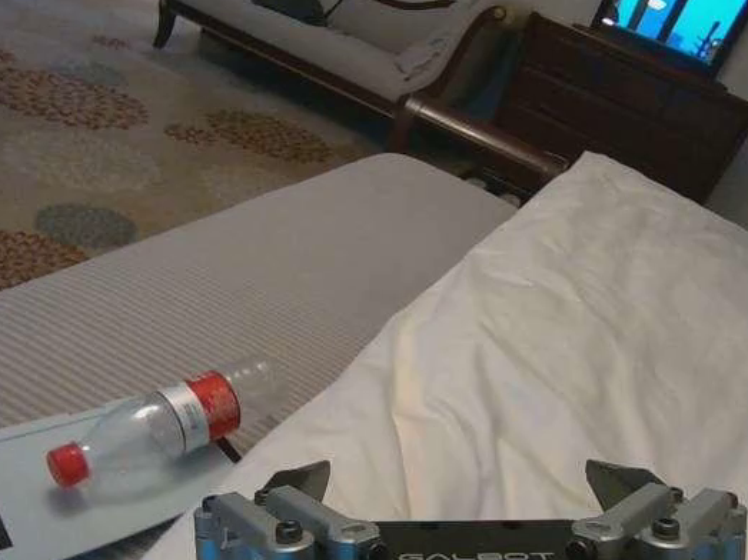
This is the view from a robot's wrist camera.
width of the bottle in scene: 6.1cm
length (the bottle): 20.7cm
the red cap observed depth: 42.5cm
